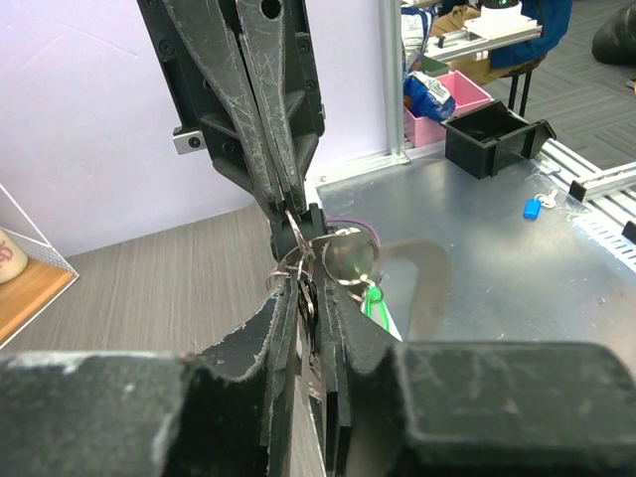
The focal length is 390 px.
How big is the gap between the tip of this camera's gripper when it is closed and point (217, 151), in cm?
8.8

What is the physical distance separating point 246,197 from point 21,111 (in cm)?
40.2

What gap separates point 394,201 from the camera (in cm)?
72.5

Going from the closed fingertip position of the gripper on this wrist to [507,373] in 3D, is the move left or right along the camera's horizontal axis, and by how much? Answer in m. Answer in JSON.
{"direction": "right", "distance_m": 0.020}

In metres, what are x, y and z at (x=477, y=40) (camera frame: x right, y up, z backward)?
(0.478, 0.605, -1.166)

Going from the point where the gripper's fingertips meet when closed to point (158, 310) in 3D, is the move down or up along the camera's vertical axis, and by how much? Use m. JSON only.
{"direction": "down", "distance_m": 0.095}

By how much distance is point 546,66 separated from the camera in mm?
2925

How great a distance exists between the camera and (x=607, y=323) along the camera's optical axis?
0.483 metres

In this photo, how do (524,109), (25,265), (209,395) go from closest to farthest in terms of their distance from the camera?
(209,395) < (25,265) < (524,109)

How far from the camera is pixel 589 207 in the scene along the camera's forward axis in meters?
0.631

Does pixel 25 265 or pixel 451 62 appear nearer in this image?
pixel 25 265

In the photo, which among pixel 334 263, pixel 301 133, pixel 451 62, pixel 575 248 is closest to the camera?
pixel 334 263

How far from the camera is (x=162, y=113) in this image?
67.9 centimetres

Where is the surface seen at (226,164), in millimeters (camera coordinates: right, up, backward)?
(-45, 37, -188)

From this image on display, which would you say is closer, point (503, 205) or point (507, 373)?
point (507, 373)

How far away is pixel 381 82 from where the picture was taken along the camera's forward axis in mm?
747

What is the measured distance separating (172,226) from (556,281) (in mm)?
706

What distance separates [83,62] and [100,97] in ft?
0.185

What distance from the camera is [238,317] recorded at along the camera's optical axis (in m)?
0.591

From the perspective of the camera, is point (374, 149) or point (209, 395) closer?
point (209, 395)

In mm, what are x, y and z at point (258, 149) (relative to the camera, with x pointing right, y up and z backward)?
(-21, 32, -136)

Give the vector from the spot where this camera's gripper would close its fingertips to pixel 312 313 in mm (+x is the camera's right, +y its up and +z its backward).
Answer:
(1, -7, 16)

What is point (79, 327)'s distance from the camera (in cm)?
62.7

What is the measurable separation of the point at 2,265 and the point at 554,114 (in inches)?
109.81

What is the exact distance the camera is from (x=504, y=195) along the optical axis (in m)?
0.686

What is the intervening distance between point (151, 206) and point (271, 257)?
0.962 feet

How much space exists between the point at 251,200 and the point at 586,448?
0.815 meters
